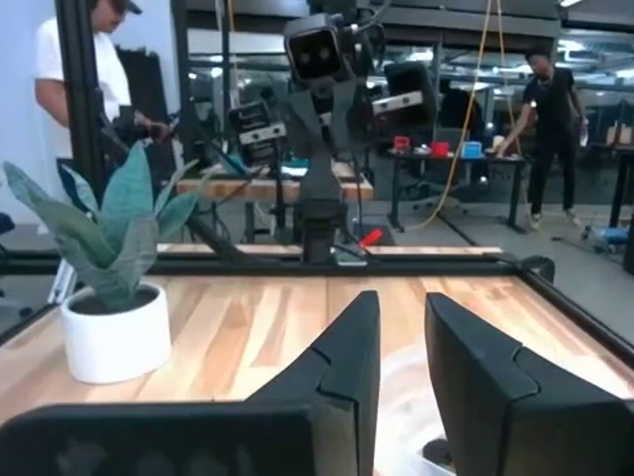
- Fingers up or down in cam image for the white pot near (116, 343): Down
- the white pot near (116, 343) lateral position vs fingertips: Left: 265mm
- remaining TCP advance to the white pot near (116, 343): 262mm
